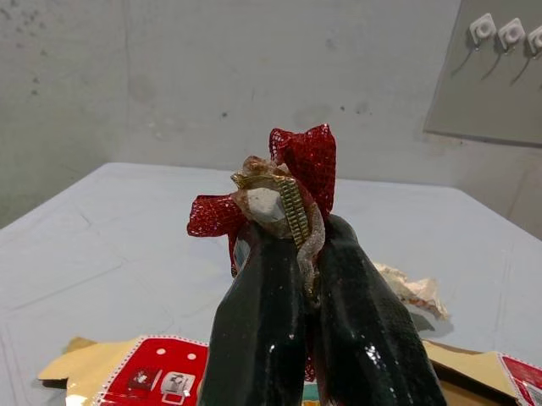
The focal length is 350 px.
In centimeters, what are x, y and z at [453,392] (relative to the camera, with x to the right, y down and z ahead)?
(10.6, 11.4, 20.4)

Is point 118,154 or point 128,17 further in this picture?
point 118,154

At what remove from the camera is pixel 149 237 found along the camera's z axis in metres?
0.42

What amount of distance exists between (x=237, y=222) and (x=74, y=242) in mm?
369

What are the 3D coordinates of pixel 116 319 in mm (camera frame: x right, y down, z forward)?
(-131, 96, 279)

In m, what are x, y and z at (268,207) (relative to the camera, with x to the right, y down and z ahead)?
(-0.001, 0.001, 0.078)

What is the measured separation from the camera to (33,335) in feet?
0.83

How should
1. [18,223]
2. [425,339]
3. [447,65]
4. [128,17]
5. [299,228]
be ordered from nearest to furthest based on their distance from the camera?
[299,228] < [425,339] < [18,223] < [128,17] < [447,65]

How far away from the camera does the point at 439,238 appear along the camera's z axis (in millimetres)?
517

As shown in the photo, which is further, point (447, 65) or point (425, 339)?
point (447, 65)

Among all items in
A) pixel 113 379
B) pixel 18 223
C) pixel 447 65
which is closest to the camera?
pixel 113 379

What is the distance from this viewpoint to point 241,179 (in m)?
0.09

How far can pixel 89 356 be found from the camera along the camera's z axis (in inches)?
8.86

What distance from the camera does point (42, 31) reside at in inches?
25.05

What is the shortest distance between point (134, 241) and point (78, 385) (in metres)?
0.22

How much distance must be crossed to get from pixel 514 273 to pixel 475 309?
5.25 inches

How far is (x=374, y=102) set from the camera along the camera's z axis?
0.78 m

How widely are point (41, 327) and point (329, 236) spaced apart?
283 mm

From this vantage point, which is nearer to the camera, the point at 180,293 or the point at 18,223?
the point at 180,293

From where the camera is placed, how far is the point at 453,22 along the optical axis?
0.70 m

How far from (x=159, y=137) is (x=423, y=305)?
25.12 inches

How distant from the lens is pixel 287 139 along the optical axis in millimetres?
85

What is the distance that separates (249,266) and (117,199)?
1.708 feet
